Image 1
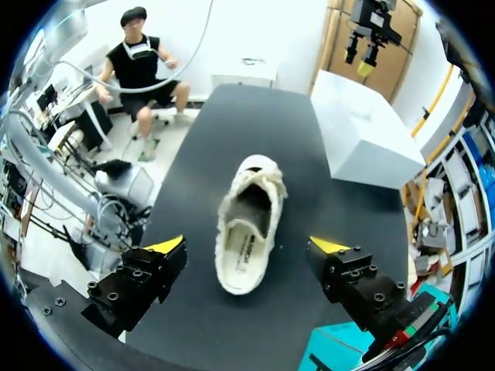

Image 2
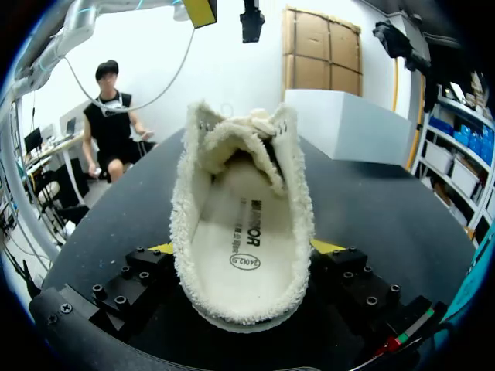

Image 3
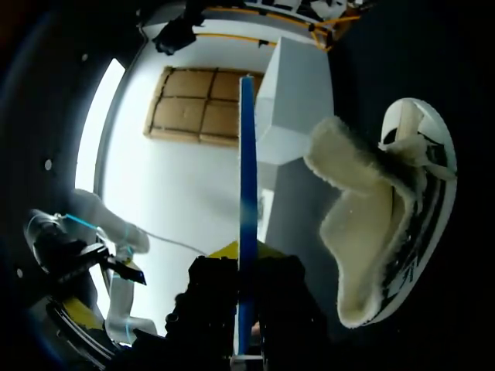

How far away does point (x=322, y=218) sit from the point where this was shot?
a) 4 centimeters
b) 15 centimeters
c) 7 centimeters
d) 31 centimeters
d) 31 centimeters
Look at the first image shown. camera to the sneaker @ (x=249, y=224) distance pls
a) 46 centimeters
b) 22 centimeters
b) 22 centimeters
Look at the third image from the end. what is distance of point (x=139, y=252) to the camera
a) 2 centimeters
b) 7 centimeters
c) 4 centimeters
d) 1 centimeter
b) 7 centimeters
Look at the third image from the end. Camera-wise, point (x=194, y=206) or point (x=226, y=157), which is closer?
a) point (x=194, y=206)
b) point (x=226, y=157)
a) point (x=194, y=206)
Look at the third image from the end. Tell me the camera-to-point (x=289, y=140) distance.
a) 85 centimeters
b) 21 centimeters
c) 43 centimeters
c) 43 centimeters
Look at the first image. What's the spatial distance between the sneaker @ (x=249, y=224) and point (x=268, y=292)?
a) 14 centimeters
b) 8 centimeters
a) 14 centimeters
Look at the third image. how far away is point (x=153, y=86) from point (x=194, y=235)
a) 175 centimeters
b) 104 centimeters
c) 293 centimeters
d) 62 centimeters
a) 175 centimeters
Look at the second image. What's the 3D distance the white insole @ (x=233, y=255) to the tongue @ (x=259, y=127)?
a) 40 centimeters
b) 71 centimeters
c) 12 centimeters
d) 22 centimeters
c) 12 centimeters
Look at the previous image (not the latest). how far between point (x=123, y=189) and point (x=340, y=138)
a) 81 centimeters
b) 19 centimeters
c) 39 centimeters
c) 39 centimeters
